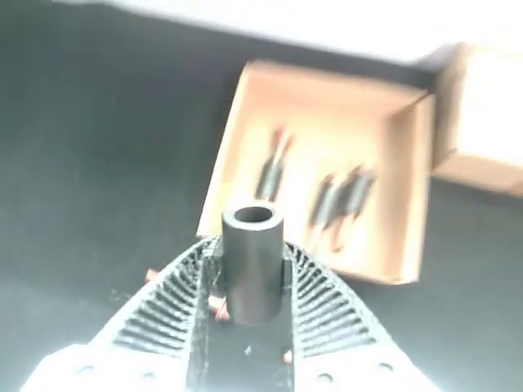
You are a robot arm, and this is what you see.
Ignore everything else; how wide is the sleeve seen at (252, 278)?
roughly 0.8 inches

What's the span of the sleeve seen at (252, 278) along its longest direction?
roughly 1.7 inches

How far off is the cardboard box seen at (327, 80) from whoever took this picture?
roughly 12.2 inches

